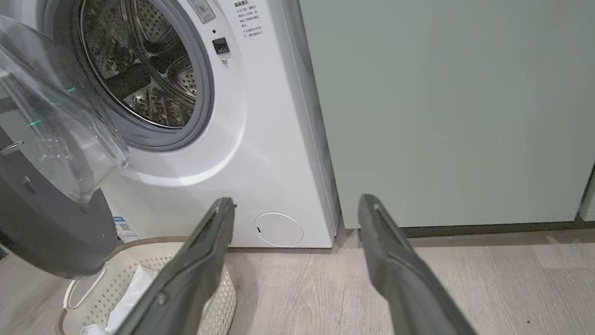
Operator: Depth to point [528, 75], please.
Options: 1.082 metres | 1.762 metres | 0.665 metres | 0.408 metres
Robot: 0.408 metres
Operator: depth from camera for point [237, 276]
Options: 0.715 metres | 2.415 metres | 0.389 metres | 1.314 metres
Robot: 0.715 metres
Operator: Work out how far point [482, 41] is from point [475, 288].
Options: 0.433 metres | 0.236 metres
Robot: 0.433 metres
